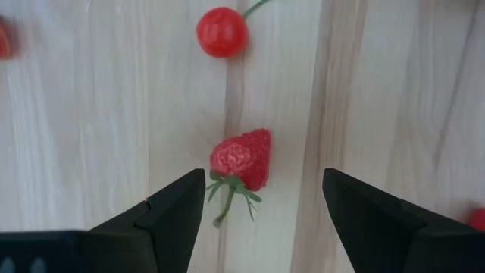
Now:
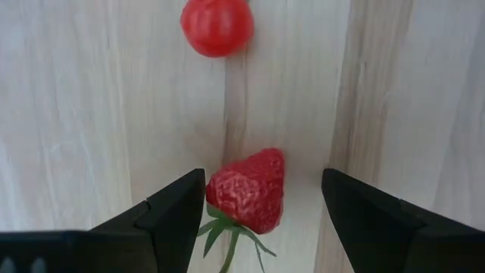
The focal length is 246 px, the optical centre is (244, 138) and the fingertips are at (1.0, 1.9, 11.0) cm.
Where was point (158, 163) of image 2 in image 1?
[171, 145]
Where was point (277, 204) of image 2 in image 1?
[263, 167]
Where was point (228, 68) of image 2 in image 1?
[229, 68]
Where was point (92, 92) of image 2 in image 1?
[123, 85]
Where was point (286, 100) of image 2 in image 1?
[272, 92]
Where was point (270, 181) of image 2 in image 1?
[258, 149]
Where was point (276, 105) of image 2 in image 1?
[265, 95]
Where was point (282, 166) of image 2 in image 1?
[269, 141]
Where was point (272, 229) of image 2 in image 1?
[260, 187]
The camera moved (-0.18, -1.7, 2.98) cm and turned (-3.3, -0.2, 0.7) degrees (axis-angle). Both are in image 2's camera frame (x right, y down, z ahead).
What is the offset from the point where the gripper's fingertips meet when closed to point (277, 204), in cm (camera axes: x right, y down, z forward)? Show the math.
Match in image 1: (263, 167)
Lens distortion: small
Without the rotation = (263, 167) rotated by (3.3, 0.2, -0.7) degrees = (264, 152)
Parallax in y = 152 - 204 = -52 px
Pixels from centre = 152 - 138 = 14 px
Depth = (focal length * move down - pixels from centre * move ahead) / parallax = (246 * (-1.7) - 14 * 2.98) / (-52) = (-418.2 - 41.72) / (-52) = -459.92 / (-52) = 8.8 cm
Right of the camera = (x - centre x) * depth / focal length = (277 - 244) * 8.8 / 246 = 1.2 cm
Down from the camera = (y - centre y) * depth / focal length = (204 - 138) * 8.8 / 246 = 2.4 cm
From the fingertips = (right, down, depth) - fingertips = (1.2, 2.4, 8.8) - (1.0, 1.9, 11.0) = (0.2, 0.5, -2.2) cm
Between the fingers? yes
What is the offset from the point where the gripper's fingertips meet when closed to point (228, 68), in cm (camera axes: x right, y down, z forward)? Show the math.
Match in image 1: (229, 68)
Lens distortion: small, but the parallax is too slight for a reliable depth
Depth by eye ≈ 10.1 cm
Right of the camera = (x - centre x) * depth / focal length = (228 - 244) * 10.1 / 246 = -0.7 cm
Down from the camera = (y - centre y) * depth / focal length = (68 - 138) * 10.1 / 246 = -2.9 cm
From the fingertips = (right, down, depth) - fingertips = (-0.7, -2.9, 10.1) - (1.0, 1.9, 11.0) = (-1.7, -4.8, -0.9) cm
Between the fingers? no
